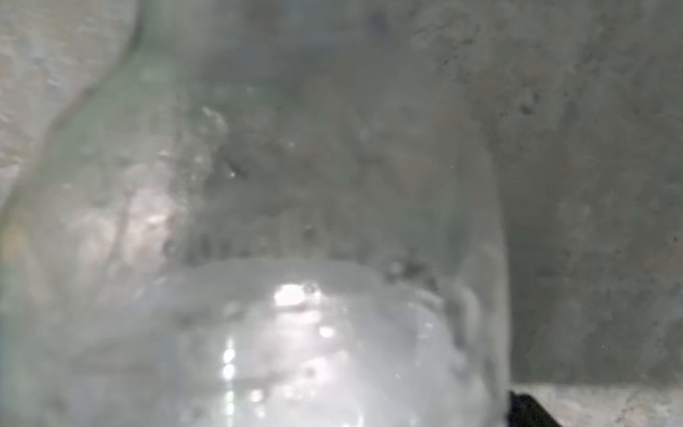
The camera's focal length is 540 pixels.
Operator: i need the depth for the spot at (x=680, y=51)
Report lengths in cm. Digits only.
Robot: 8.2
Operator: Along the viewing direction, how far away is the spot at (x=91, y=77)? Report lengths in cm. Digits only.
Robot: 8.9
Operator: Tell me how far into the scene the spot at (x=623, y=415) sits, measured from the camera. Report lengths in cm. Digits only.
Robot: 11.5
